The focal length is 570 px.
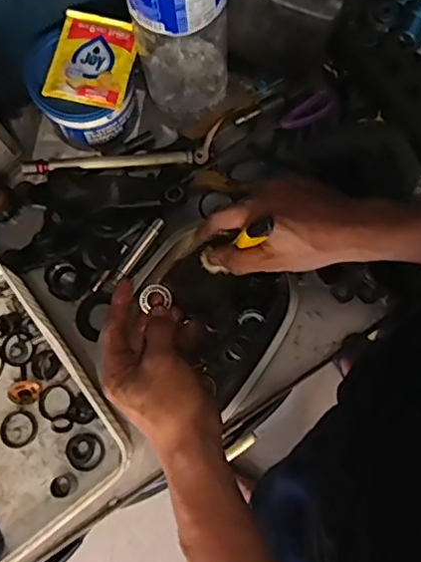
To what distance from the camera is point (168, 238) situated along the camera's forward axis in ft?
1.94

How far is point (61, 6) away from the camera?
544 millimetres

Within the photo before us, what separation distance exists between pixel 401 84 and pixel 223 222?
25.9 cm

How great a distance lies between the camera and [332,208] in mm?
464

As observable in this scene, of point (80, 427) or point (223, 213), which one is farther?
point (80, 427)

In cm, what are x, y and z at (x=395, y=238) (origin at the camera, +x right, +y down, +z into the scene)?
(14.9, -3.4, 45.2)

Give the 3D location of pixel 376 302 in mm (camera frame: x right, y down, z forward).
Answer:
(174, 22, 594)

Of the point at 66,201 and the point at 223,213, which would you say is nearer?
the point at 223,213

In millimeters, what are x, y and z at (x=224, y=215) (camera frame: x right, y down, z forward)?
(13, -58, 500)

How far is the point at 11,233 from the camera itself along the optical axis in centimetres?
61.7

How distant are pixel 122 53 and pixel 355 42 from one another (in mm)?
252

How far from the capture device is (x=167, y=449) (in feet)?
1.43

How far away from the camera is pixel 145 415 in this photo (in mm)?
450

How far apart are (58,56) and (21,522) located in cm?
44.9

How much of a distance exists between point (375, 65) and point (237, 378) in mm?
362

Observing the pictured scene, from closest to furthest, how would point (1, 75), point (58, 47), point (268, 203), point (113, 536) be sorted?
point (268, 203) < point (58, 47) < point (1, 75) < point (113, 536)

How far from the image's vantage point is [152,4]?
1.388 ft

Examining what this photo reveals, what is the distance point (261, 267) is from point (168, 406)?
0.14 m

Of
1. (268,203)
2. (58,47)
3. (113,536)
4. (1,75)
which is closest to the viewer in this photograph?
(268,203)

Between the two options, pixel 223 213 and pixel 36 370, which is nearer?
pixel 223 213

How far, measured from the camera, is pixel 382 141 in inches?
21.59

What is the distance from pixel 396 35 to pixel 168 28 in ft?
0.91

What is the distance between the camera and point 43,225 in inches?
23.95
